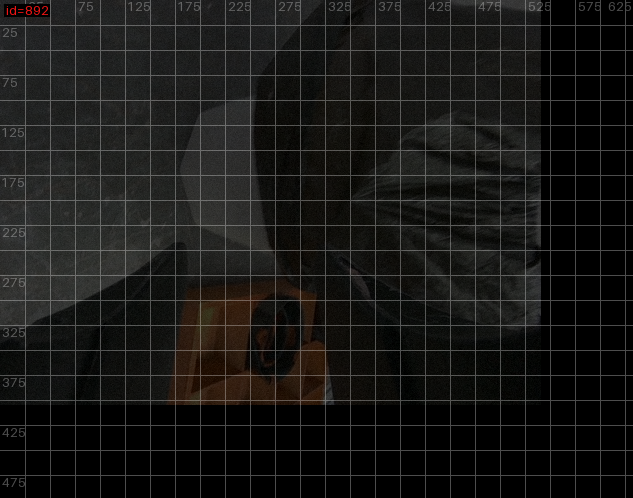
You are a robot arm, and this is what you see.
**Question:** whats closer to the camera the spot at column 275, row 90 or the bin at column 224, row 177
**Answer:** the spot at column 275, row 90

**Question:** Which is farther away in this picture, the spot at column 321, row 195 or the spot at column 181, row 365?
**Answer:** the spot at column 181, row 365

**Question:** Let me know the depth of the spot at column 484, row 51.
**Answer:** 182 millimeters

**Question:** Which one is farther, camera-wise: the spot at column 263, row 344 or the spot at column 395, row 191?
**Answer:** the spot at column 263, row 344

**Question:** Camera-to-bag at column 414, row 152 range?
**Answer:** 175 millimeters

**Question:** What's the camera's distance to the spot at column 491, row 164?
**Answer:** 178 millimeters

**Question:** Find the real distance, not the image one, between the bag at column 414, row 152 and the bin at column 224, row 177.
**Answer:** 191 millimeters

